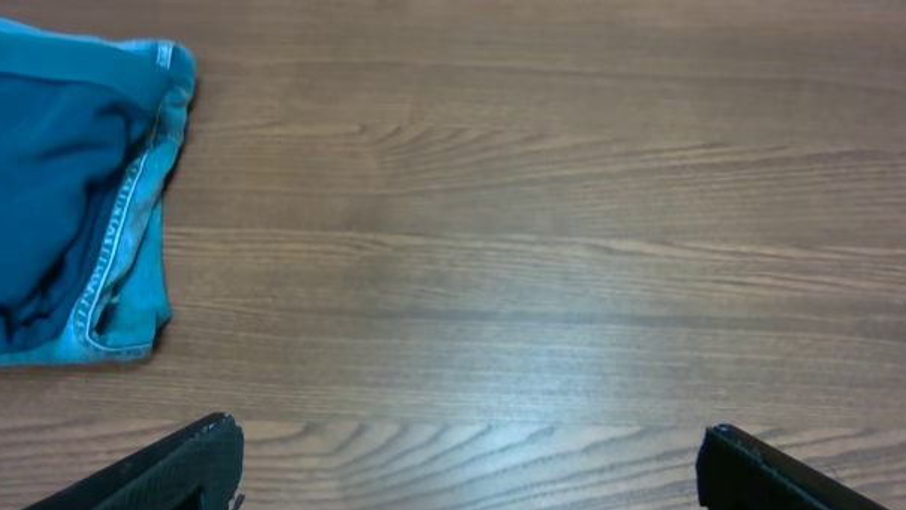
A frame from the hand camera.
how far is the blue cloth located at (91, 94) away from the gripper tips
(Unit: cm) Just the number.
41.4

